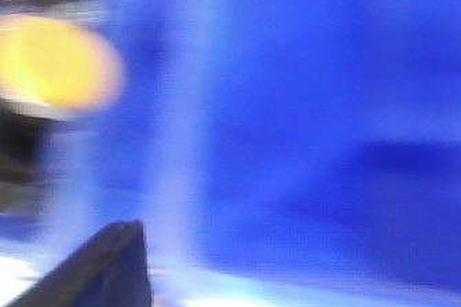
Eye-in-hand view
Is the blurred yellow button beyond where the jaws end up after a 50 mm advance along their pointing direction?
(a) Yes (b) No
a

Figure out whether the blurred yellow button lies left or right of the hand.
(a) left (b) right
a

